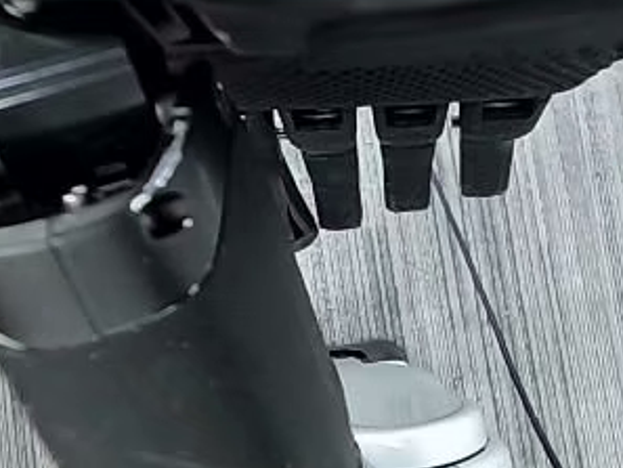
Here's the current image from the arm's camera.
Along the camera's viewing axis, pixel (475, 351) is 60 cm out.
Between pixel (311, 454) and pixel (544, 158), the lens is nearest to pixel (311, 454).
Along the camera's viewing axis, pixel (158, 286) is 6 cm out.
Seen from the camera, pixel (567, 391) lies at a depth of 59 cm.
Taking depth into account, pixel (567, 391) and pixel (158, 286) are 60 cm apart.
Between pixel (559, 227) and pixel (345, 462), the object deeper in the scene is pixel (559, 227).
